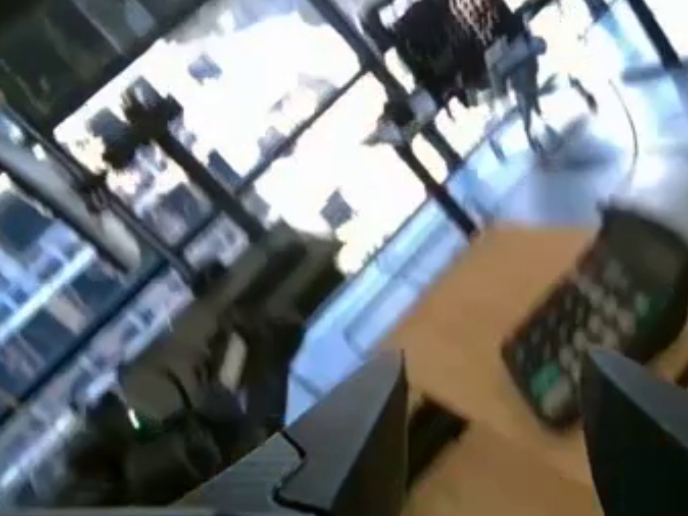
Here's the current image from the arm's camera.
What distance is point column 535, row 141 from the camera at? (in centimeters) 343.7 cm
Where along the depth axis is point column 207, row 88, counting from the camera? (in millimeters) 3429 mm
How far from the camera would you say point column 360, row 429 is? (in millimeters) 75 mm
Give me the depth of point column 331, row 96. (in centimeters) 357.8 cm
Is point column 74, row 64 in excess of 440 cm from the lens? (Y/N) N
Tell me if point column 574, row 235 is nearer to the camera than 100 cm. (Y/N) Y
